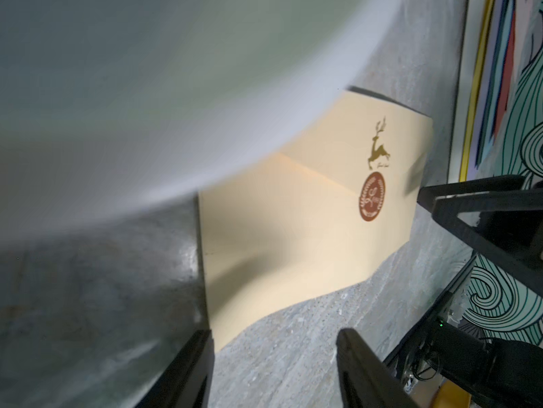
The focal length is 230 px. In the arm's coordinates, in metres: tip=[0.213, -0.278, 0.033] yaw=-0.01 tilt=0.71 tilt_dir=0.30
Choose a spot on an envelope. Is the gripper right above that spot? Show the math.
Envelope: pixel (303, 224)
Spot straight below the gripper: (244, 306)
Offset right in the image ~ 0.038 m
Offset up in the image ~ 0.032 m
Image right, in the arm's axes = (cos(yaw), sin(yaw)) = (cos(-0.01), sin(-0.01)) = (1.000, -0.010)
Image up, in the arm's axes = (-sin(yaw), cos(yaw)) = (0.010, 1.000)
Move = offset right * image right + offset up * image up = 0.038 * (1.000, -0.010) + 0.032 * (0.010, 1.000) = (0.038, 0.032) m
Goal = tip + move = (0.213, -0.278) + (0.038, 0.032) = (0.251, -0.246) m
Distance to move = sqrt(0.038**2 + 0.032**2) = 0.050 m
Lined up (within 0.02 m)? 0.050 >= 0.02, so no
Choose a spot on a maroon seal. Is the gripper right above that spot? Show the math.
Maroon seal: pixel (371, 199)
Spot straight below the gripper: (244, 306)
Offset right in the image ~ 0.106 m
Offset up in the image ~ 0.036 m
Image right, in the arm's axes = (cos(yaw), sin(yaw)) = (cos(-0.01), sin(-0.01)) = (1.000, -0.010)
Image up, in the arm's axes = (-sin(yaw), cos(yaw)) = (0.010, 1.000)
Move = offset right * image right + offset up * image up = 0.106 * (1.000, -0.010) + 0.036 * (0.010, 1.000) = (0.106, 0.035) m
Goal = tip + move = (0.213, -0.278) + (0.106, 0.035) = (0.319, -0.243) m
Distance to move = sqrt(0.106**2 + 0.035**2) = 0.112 m
Lined up (within 0.02 m)? 0.112 >= 0.02, so no
